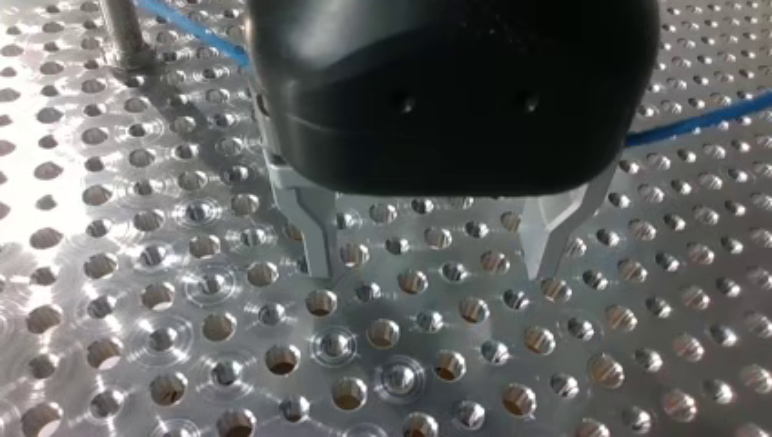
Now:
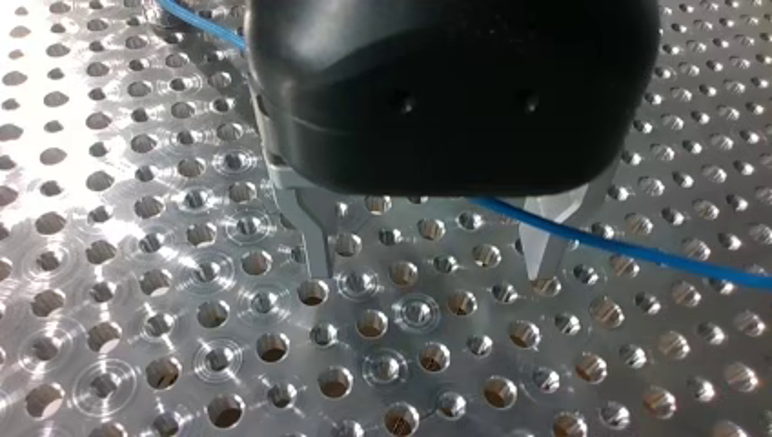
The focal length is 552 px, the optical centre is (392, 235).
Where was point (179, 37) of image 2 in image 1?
[140, 80]
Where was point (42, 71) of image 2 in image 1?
out of view
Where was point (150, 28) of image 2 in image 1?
[109, 71]
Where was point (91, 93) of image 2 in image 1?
[42, 141]
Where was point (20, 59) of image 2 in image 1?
out of view
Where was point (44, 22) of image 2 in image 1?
out of view
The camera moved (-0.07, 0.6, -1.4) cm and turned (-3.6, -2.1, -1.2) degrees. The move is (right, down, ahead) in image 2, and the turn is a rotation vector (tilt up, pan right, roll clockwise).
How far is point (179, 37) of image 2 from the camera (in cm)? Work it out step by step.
Match in image 1: (140, 80)
Lens distortion: small
Corrected for the turn = (140, 80) rotated by (3.6, 2.1, 1.2) degrees = (163, 40)
Parallax in x = 163 - 179 = -16 px
Pixels from centre = 163 - 392 = -229 px
Depth = (focal length * move right - pixels from centre * move ahead) / parallax = (552 * (-0.07) - (-229) * (-1.4)) / (-16) = (-38.64 - 320.6) / (-16) = -359.24 / (-16) = 22.5 cm
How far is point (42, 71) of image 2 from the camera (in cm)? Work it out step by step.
Match in image 1: out of view, so can't triangulate
Depth by eye ~ 20.7 cm
